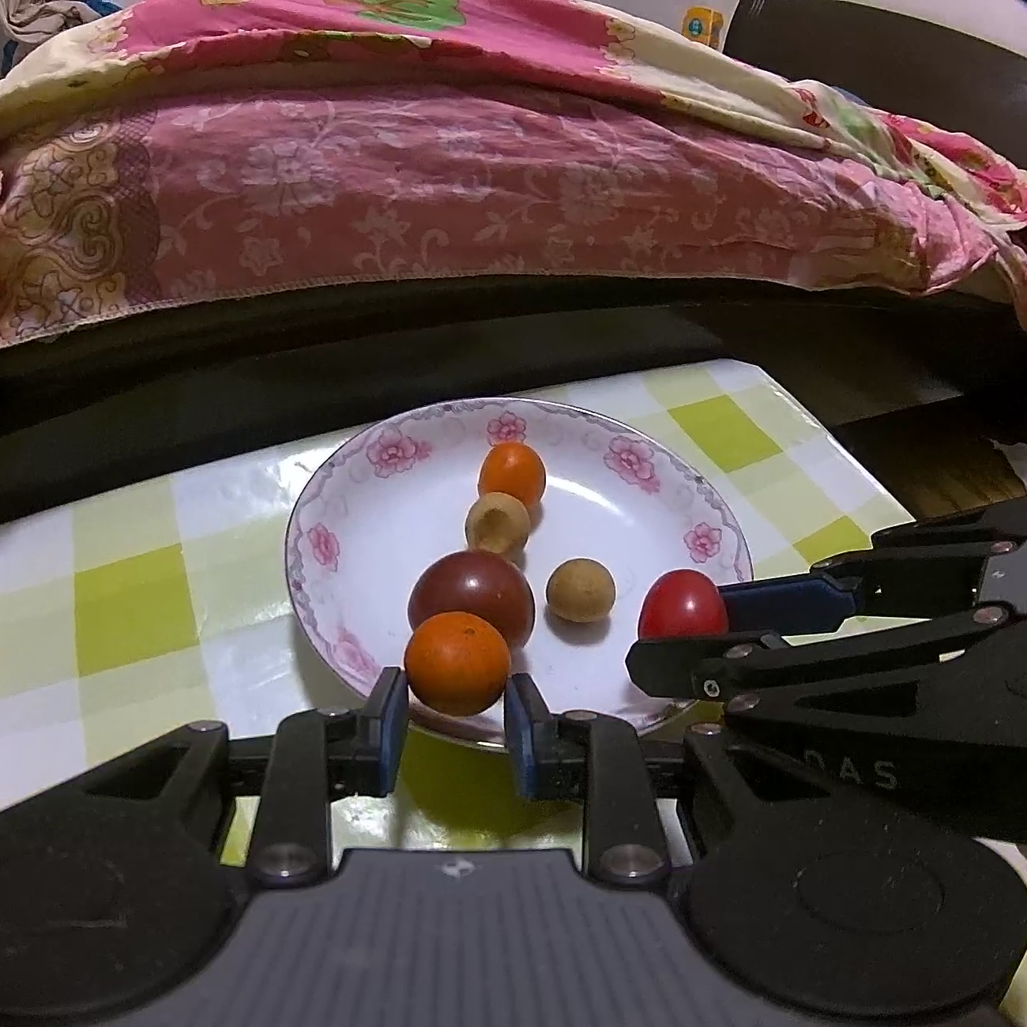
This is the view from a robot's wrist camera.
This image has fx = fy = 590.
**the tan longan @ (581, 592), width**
My estimate is 0.028 m.

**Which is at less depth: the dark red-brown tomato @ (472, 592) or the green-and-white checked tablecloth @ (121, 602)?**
Looks like the dark red-brown tomato.

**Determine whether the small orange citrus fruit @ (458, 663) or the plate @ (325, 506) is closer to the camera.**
The small orange citrus fruit.

